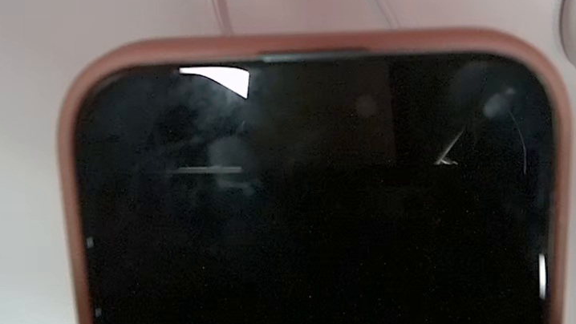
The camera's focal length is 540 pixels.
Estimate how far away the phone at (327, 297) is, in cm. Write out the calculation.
Real size ≈ 7.3 cm
Endpoints: (74, 298), (563, 297)
Apparent size = sqrt((563 - 74)^2 + (298 - 297)^2) = 489 px
Depth = focal length * real size / apparent size = 540 * 7.3 / 489 = 8.1 cm
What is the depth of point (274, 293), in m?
0.080
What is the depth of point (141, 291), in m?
0.080
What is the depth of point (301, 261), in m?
0.079
